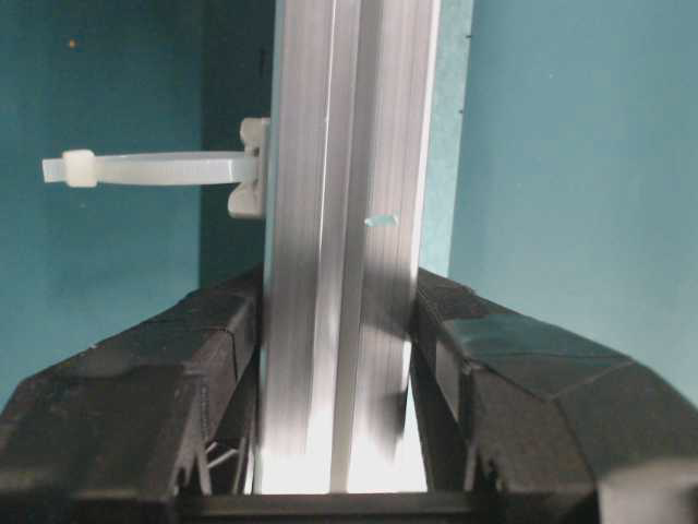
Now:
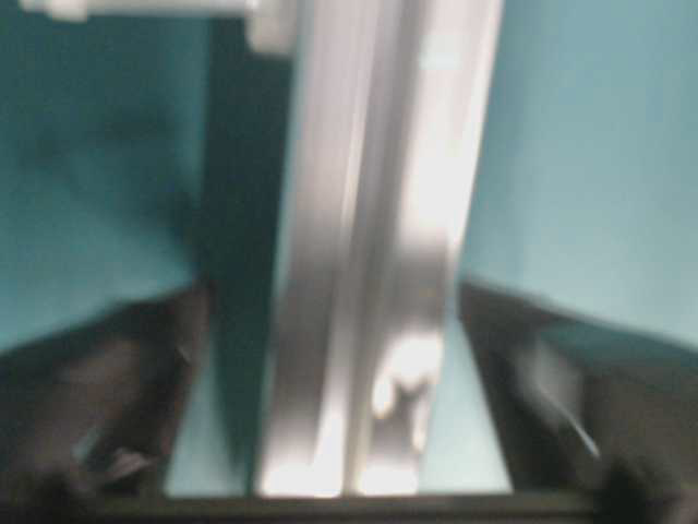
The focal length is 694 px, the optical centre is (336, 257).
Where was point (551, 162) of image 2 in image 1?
[517, 237]
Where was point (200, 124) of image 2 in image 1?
[197, 219]
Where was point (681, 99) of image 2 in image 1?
[634, 176]
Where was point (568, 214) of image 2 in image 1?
[536, 283]
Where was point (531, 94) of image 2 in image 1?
[495, 178]
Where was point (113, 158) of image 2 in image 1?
[122, 252]
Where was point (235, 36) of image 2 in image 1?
[225, 140]
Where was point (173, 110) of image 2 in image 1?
[173, 208]
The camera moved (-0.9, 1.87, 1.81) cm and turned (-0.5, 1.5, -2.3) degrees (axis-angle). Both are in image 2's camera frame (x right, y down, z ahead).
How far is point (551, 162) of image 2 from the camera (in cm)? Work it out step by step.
Same point in image 1: (517, 237)
Lens distortion: small
Corrected for the turn = (517, 237) rotated by (0.5, -1.5, 2.3) degrees = (499, 238)
Parallax in y = 238 − 162 = 76 px
Pixels from centre = 238 − 257 = -19 px
Depth = (focal length × move down − pixels from centre × move ahead) ÷ parallax = (694 × 1.87 − (-19) × 1.81) ÷ 76 = (1297.78 − (-34.39)) ÷ 76 = 1332.17 ÷ 76 = 17.5 cm
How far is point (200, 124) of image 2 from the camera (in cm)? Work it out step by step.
Same point in image 1: (197, 219)
Lens distortion: small
Corrected for the turn = (197, 219) rotated by (0.5, -1.5, 2.3) degrees = (180, 207)
Parallax in y = 207 − 124 = 83 px
Pixels from centre = 207 − 257 = -50 px
Depth = (focal length × move down − pixels from centre × move ahead) ÷ parallax = (694 × 1.87 − (-50) × 1.81) ÷ 83 = (1297.78 − (-90.5)) ÷ 83 = 1388.28 ÷ 83 = 16.7 cm
